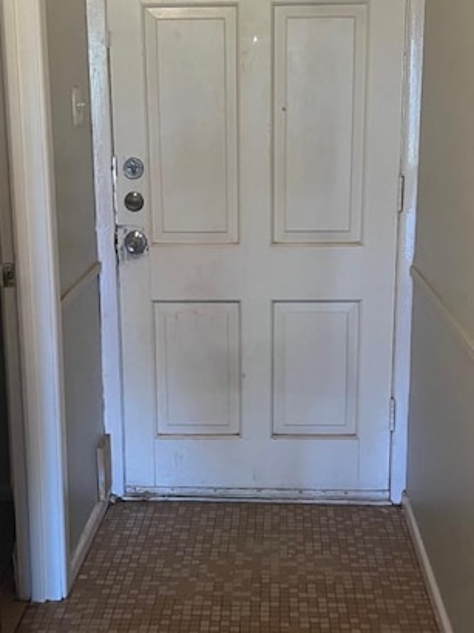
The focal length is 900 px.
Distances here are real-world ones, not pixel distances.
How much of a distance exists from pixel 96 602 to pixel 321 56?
1731mm

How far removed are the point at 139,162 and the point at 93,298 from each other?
45 centimetres

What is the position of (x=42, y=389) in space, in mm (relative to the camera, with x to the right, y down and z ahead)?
(-512, 194, 2359)

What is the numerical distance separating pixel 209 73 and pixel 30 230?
846 mm

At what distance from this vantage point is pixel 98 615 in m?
2.40

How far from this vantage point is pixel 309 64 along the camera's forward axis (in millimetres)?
2747

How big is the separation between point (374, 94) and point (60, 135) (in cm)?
97

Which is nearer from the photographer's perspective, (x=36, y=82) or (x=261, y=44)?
(x=36, y=82)

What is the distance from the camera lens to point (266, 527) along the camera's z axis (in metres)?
2.89

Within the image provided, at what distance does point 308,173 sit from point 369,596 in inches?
50.5

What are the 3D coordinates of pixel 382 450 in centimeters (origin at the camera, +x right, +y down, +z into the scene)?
(49, 45, 302)

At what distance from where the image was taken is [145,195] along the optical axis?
2.86 metres

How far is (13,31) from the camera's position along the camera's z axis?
217cm

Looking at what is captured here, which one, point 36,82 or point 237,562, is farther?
point 237,562

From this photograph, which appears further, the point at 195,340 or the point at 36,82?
the point at 195,340

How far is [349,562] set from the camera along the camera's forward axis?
2.67 m

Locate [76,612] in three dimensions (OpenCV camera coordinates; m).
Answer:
(-0.44, 0.80, 2.42)

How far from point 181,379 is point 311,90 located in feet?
3.34

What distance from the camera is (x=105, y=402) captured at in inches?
118

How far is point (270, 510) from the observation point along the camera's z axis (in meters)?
3.01

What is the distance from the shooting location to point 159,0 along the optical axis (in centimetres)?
272
